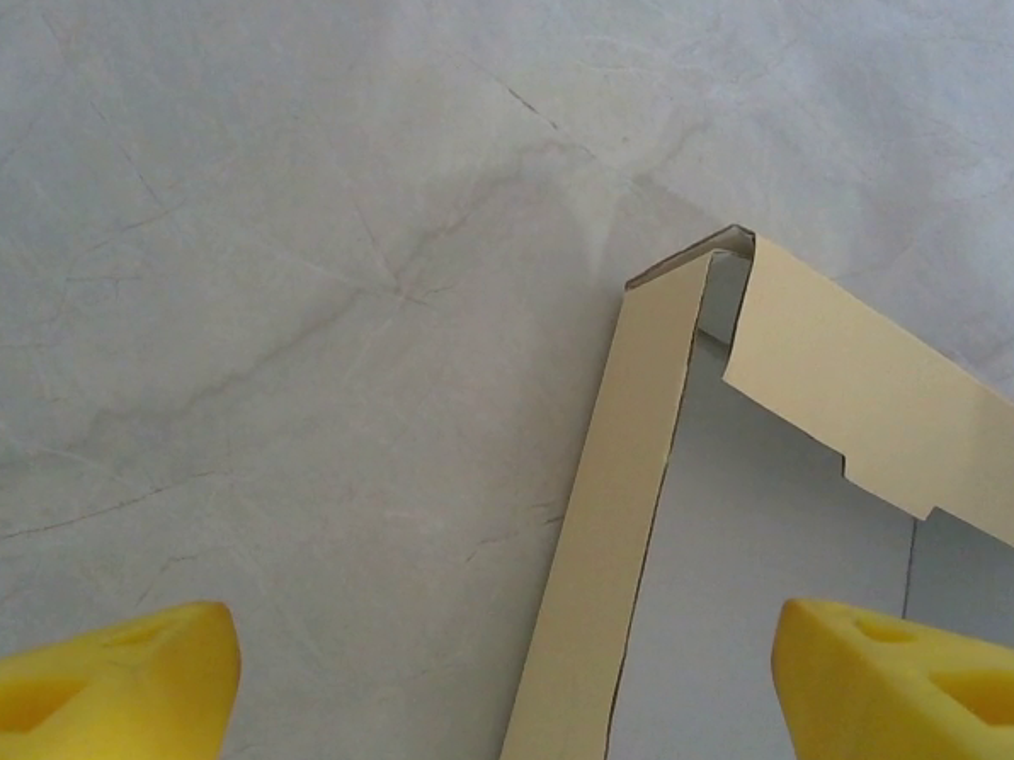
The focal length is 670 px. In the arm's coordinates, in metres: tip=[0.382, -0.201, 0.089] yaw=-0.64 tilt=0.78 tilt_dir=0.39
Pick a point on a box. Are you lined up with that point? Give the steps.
Box: pixel (774, 434)
Where the gripper would land if lowered vertically: (370, 593)
Error right in the image: about 0.128 m
Error up in the image: about 0.041 m
Image right, in the arm's axes = (cos(yaw), sin(yaw)) = (cos(-0.64), sin(-0.64)) = (0.802, -0.597)
Image up, in the arm's axes = (-sin(yaw), cos(yaw)) = (0.597, 0.802)
Move = error right * image right + error up * image up = 0.128 * (0.802, -0.597) + 0.041 * (0.597, 0.802) = (0.127, -0.044) m
Target = tip + move = (0.382, -0.201) + (0.127, -0.044) = (0.509, -0.245) m
Distance to move = sqrt(0.127^2 + (-0.044)^2) = 0.134 m
Lined up (within 0.02 m)? 0.134 >= 0.02, so no
